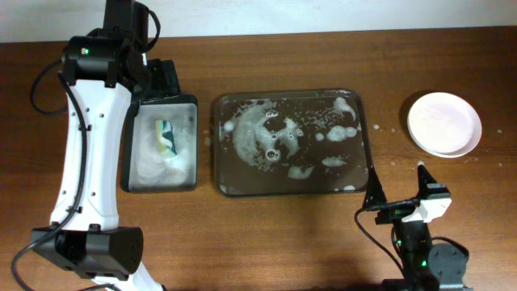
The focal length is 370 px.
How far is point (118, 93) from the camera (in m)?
0.45
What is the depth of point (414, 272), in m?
0.61
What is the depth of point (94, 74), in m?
0.45
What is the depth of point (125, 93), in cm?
47.1
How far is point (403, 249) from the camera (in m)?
0.64
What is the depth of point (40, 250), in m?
0.42
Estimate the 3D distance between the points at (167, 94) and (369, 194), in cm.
41.1
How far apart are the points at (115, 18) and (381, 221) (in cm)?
54.4
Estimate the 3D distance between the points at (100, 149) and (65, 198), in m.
0.07
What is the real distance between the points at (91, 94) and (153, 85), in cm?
19.9
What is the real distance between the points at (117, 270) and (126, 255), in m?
0.03
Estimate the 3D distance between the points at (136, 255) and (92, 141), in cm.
16.7
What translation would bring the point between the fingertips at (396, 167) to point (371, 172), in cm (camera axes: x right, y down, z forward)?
-5.1, 0.8, -1.4
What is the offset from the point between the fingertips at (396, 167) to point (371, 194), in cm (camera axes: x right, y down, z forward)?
-5.1, 4.9, -1.2
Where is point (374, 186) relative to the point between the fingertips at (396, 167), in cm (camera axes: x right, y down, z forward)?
-5.4, 3.1, -3.8
